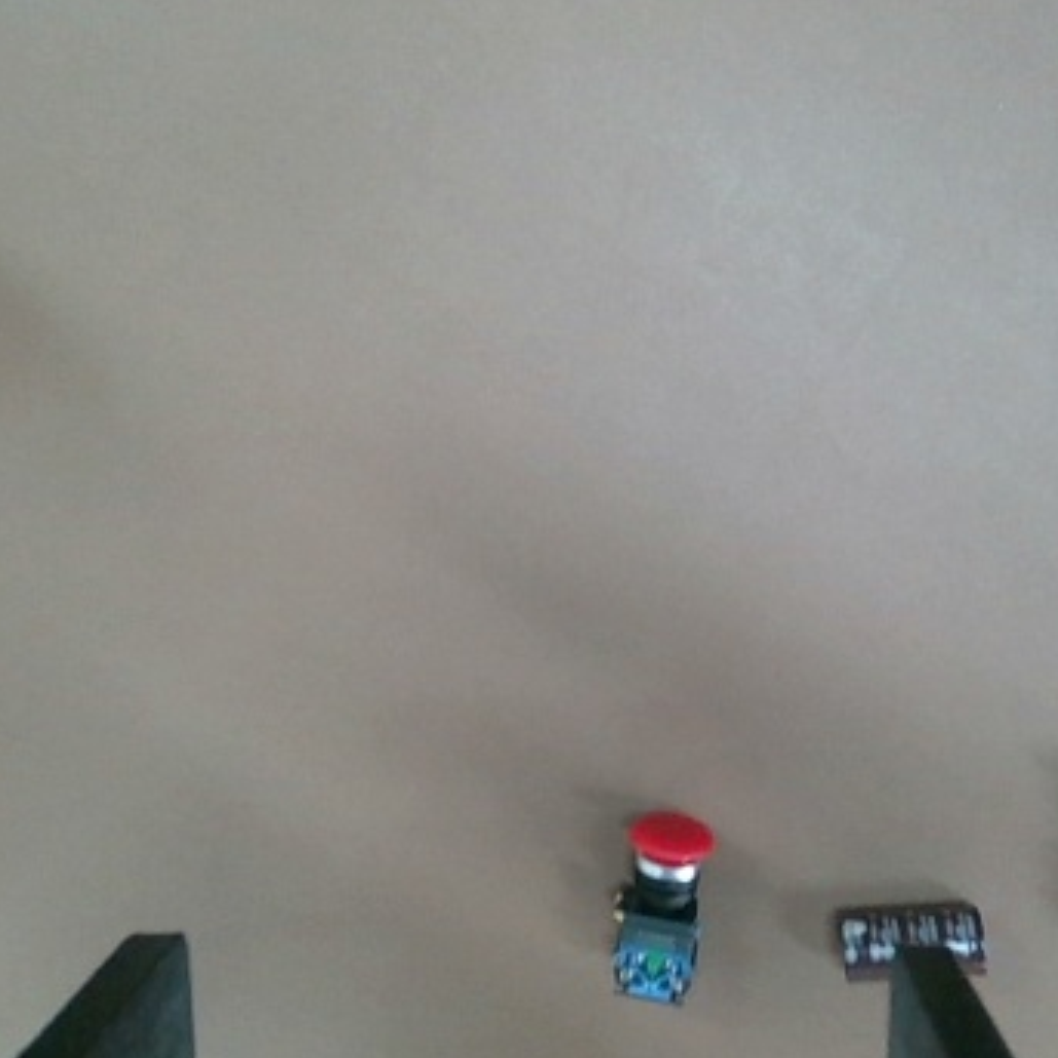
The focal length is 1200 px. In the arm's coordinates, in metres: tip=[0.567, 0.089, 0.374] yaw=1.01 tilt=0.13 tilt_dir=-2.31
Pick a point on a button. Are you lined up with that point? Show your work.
Button: at (664, 905)
Going straight down, the gripper lands at: (704, 591)
Error right in the picture ≈ -0.018 m
Error up in the picture ≈ -0.135 m
Picture right, in the arm's axes = (cos(yaw), sin(yaw)) = (cos(1.01), sin(1.01)) = (0.532, 0.847)
Picture up, in the arm's axes = (-sin(yaw), cos(yaw)) = (-0.847, 0.532)
Move = error right * picture right + error up * picture up = -0.018 * (0.532, 0.847) + (-0.135) * (-0.847, 0.532) = (0.105, -0.087) m
Target = tip + move = (0.567, 0.089) + (0.105, -0.087) = (0.672, 0.002) m
Distance to move = sqrt(0.105^2 + (-0.087)^2) = 0.136 m
Lined up (within 0.02 m)? 0.136 >= 0.02, so no
